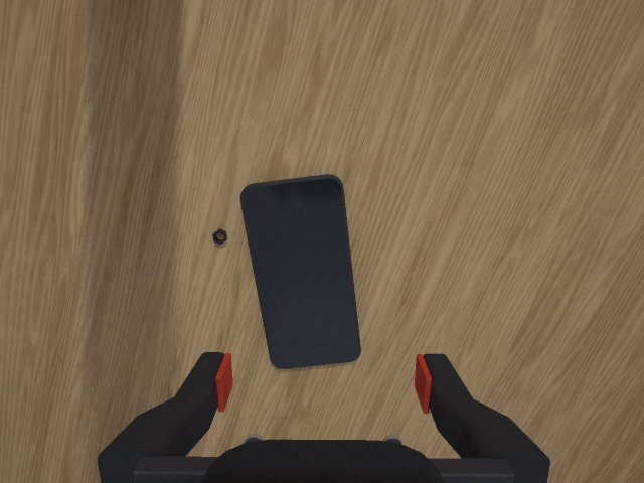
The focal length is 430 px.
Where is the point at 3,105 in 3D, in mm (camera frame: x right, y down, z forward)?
(-217, -93, 294)

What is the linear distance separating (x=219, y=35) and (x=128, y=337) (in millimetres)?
241

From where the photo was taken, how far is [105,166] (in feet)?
1.01

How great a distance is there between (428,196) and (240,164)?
5.41 inches

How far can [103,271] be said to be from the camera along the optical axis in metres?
0.33

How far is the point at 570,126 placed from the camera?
0.30 meters

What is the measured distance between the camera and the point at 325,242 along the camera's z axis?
0.32 m

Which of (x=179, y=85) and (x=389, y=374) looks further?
(x=389, y=374)

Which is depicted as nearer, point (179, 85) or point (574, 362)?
point (179, 85)

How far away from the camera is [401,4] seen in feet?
0.91

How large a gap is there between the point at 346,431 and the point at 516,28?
0.34 metres

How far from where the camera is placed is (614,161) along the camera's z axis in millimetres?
309

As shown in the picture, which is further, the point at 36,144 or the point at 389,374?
the point at 389,374

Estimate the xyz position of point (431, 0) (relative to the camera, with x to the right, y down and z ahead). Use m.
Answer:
(0.070, -0.154, 0.275)

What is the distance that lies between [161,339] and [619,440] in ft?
1.35

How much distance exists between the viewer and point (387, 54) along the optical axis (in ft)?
0.94

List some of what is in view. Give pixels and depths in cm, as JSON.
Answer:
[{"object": "phone", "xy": [303, 270], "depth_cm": 32.5}, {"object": "nut", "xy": [219, 240], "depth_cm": 32.3}]

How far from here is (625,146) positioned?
0.30 metres
